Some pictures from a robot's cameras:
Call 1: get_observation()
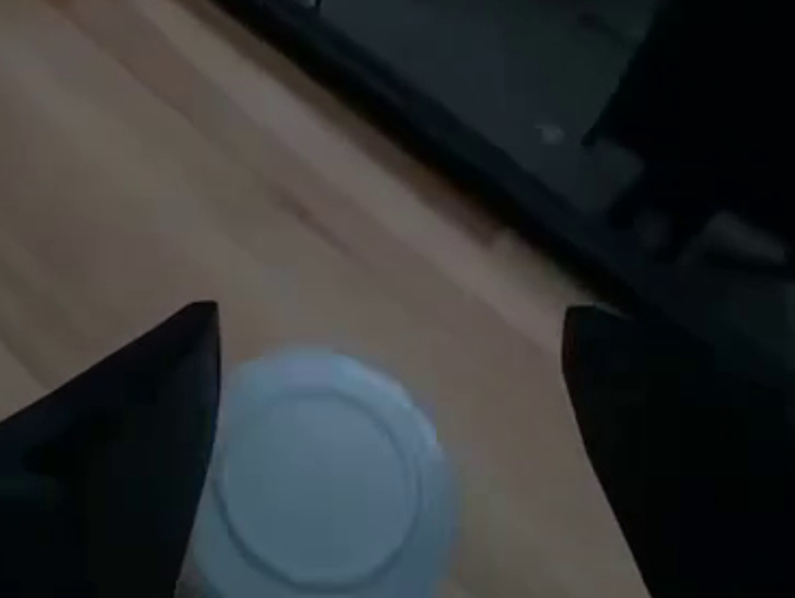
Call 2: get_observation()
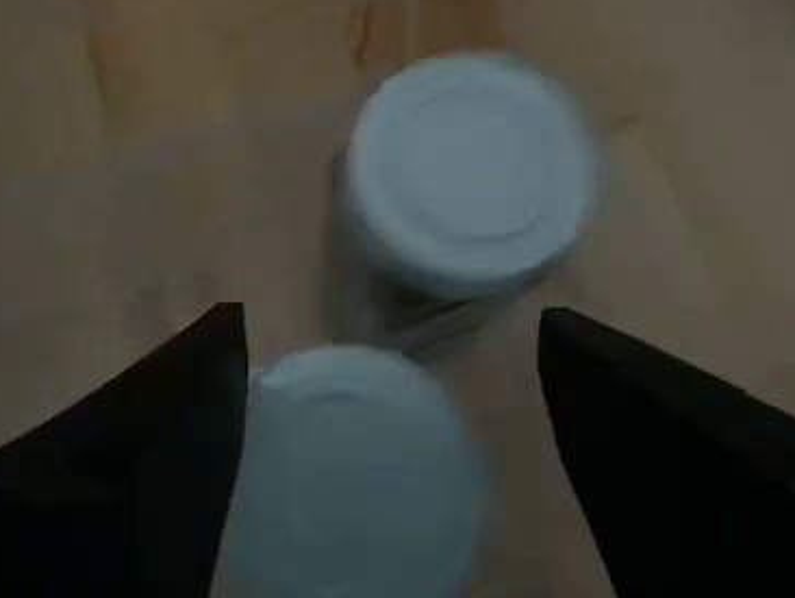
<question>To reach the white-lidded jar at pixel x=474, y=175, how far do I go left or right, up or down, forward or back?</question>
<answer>1.4 centimetres to the right / 1.7 centimetres up / 2.5 centimetres forward</answer>
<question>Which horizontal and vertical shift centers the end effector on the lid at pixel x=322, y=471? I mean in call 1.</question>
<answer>1.3 centimetres to the left / 2.1 centimetres down</answer>
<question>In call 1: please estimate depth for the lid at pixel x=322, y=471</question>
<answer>11.0 centimetres</answer>
